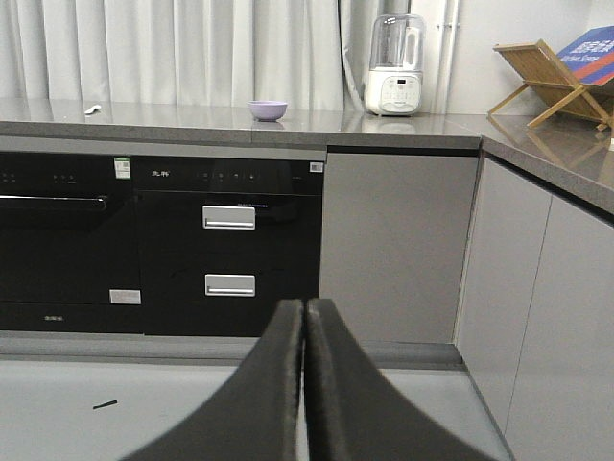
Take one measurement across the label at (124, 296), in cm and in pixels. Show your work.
Real size ≈ 10.1 cm
Edges: (109, 296), (140, 296)
Size in the image = 140 - 109 = 31 px
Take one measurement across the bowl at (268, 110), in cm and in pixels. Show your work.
Real size ≈ 11.3 cm
Edges: (250, 110), (285, 110)
Size in the image = 285 - 250 = 35 px
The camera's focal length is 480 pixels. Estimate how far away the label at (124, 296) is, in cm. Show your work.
Distance = focal length · real size / size in the image = 480 · 10.1 / 31 = 156.4 cm
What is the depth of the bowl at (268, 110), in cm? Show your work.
Distance = focal length · real size / size in the image = 480 · 11.3 / 35 = 155.0 cm
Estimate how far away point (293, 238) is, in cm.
153.2
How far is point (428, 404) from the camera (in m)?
1.51
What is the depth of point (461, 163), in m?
1.44
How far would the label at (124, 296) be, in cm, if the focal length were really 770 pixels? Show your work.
Distance = focal length · real size / size in the image = 770 · 10.1 / 31 = 250.9 cm
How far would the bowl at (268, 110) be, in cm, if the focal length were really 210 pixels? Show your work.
Distance = focal length · real size / size in the image = 210 · 11.3 / 35 = 67.8 cm
